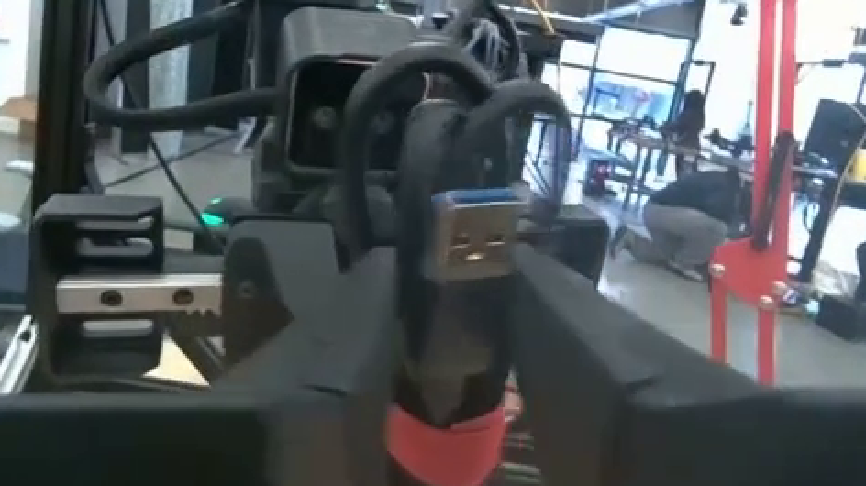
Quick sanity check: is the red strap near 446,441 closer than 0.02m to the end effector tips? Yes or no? no
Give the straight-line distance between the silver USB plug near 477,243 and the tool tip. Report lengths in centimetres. 1.0
